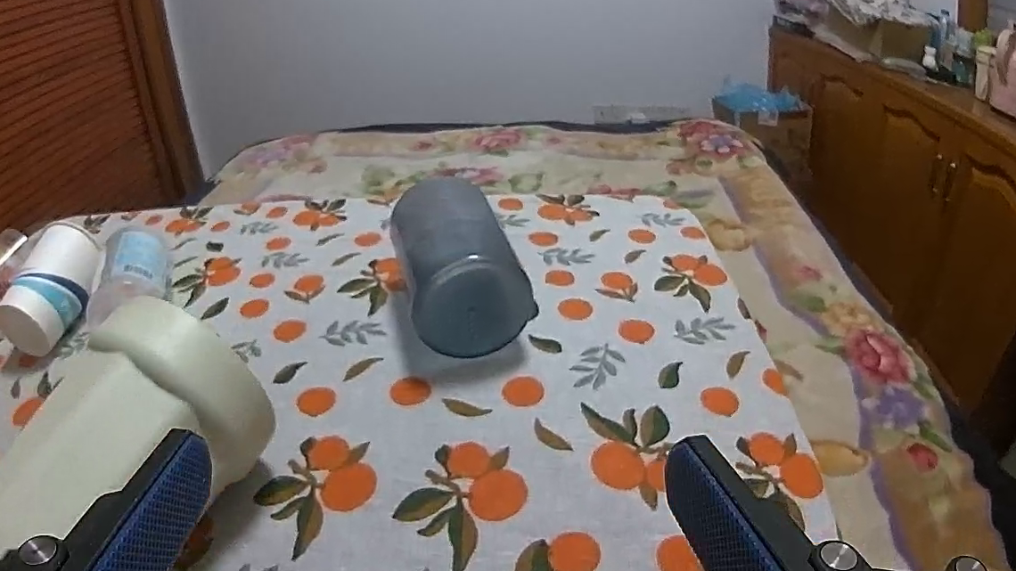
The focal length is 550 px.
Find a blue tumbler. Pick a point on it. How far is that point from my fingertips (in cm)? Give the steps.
Where the fingertips would meet: pixel (442, 428), depth ≈ 12.9 cm
Blue tumbler: pixel (462, 266), depth ≈ 26.6 cm
Ahead = object depth - fingertip depth = 26.6 - 12.9 = 13.7 cm
Right of the fingertips ≈ 1.1 cm
Down from the fingertips ≈ -4.2 cm
Distance = sqrt(ahead^2 + right^2 + down^2) = sqrt(13.7^2 + 1.1^2 + (-4.2)^2) = 14.4 cm
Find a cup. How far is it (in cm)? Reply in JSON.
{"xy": [132, 409], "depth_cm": 17.0}
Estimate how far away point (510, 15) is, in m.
1.990
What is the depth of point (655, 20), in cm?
190.5
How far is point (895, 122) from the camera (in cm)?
108.7
